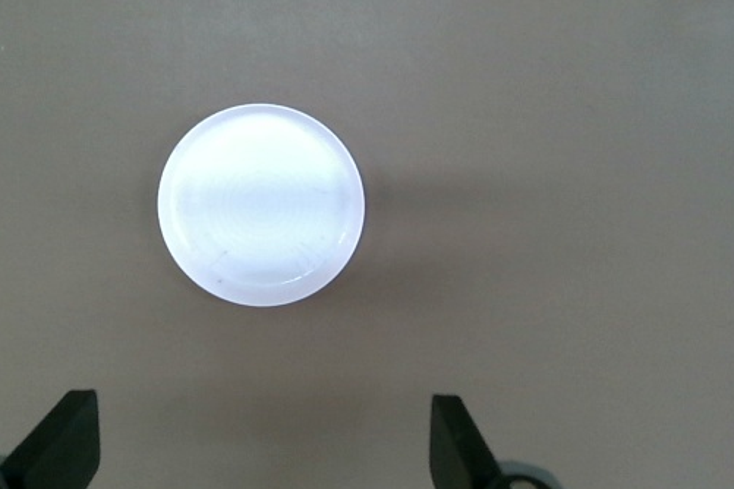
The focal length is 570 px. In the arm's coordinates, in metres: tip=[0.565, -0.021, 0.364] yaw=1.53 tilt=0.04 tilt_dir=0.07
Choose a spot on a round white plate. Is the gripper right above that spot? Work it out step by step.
Round white plate: pixel (260, 198)
Going straight down, the gripper lands at: (289, 208)
Offset right in the image ≈ -0.026 m
Offset up in the image ≈ 0.009 m
Image right, in the arm's axes = (cos(yaw), sin(yaw)) = (cos(1.53), sin(1.53)) = (0.041, 0.999)
Image up, in the arm's axes = (-sin(yaw), cos(yaw)) = (-0.999, 0.041)
Move = offset right × image right + offset up × image up = -0.026 × (0.041, 0.999) + 0.009 × (-0.999, 0.041) = (-0.010, -0.026) m
Target = tip + move = (0.565, -0.021) + (-0.010, -0.026) = (0.555, -0.047) m
Distance to move = √((-0.010)² + (-0.026)²) = 0.028 m
Lined up (within 0.02 m)? 0.028 ≥ 0.02, so no
